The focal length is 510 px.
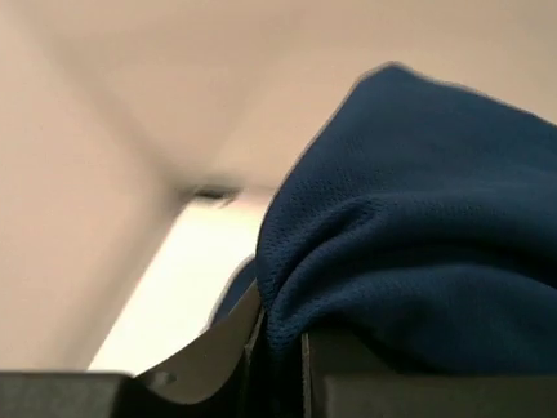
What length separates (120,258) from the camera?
1032 mm

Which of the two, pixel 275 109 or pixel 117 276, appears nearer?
pixel 275 109

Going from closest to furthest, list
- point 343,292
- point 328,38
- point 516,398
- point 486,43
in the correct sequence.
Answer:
point 516,398 < point 343,292 < point 486,43 < point 328,38

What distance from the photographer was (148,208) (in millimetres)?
1078

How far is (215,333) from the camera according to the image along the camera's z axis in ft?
0.315

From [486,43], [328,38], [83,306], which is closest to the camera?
[486,43]

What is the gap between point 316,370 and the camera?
7.7cm

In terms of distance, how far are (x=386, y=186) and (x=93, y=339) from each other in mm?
968

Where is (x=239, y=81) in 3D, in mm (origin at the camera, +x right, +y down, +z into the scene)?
(-55, -182, 734)

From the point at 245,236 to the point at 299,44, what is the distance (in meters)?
0.405

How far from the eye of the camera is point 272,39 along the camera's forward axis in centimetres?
62.8

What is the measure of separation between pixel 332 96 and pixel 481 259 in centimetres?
58.5

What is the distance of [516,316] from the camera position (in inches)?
4.03

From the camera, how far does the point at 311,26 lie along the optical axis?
581 mm

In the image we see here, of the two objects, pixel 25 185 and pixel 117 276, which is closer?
pixel 25 185

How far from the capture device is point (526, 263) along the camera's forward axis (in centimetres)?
10.8

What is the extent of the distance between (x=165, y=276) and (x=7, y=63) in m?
0.438

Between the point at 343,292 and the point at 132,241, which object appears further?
the point at 132,241

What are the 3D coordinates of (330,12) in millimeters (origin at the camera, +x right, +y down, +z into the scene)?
(57, -214, 552)

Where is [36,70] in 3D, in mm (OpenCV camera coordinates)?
(-399, -229, 863)

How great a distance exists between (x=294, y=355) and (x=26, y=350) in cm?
93.4

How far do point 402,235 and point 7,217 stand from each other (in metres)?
0.881

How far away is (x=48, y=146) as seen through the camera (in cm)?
89.3
